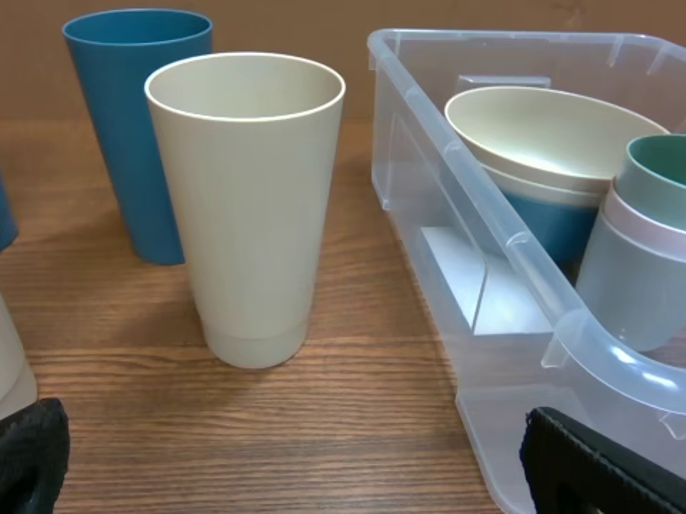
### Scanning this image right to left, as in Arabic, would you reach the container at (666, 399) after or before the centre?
Before.

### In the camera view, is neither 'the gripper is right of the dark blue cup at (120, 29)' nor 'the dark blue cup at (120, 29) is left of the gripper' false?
Yes.

